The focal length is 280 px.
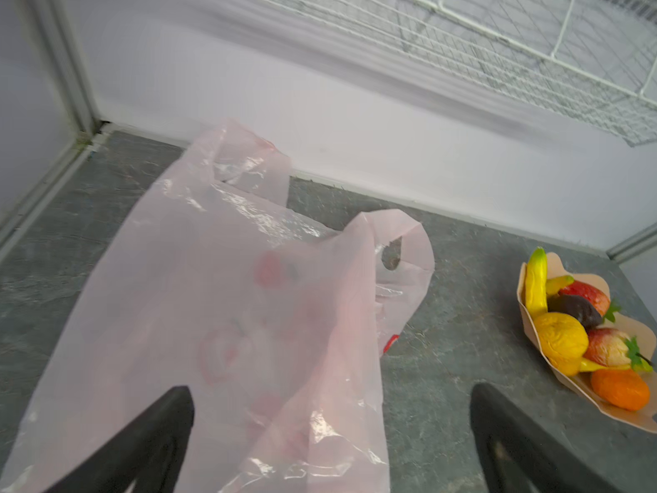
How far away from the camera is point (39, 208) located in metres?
0.35

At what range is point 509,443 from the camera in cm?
7.7

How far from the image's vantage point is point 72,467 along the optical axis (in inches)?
9.29

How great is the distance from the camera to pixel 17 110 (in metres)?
0.36

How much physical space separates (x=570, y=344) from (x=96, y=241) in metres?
0.64

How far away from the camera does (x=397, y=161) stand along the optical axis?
1.773 ft

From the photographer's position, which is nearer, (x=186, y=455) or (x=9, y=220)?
(x=186, y=455)

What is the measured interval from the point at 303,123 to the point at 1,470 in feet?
1.64

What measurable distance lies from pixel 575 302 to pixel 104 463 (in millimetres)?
569

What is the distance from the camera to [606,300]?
466mm

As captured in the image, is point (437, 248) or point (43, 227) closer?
point (43, 227)

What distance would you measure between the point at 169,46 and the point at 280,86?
0.519 feet

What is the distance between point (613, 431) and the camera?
1.404 ft

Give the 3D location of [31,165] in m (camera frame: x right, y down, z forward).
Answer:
(-0.412, -0.106, 0.377)

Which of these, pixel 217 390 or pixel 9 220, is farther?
pixel 9 220

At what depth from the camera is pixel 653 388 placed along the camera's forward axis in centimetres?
41.2

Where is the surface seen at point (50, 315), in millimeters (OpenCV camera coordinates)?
(-296, 69, 291)

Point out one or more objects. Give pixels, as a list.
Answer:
- crumpled pink bag (223, 321)
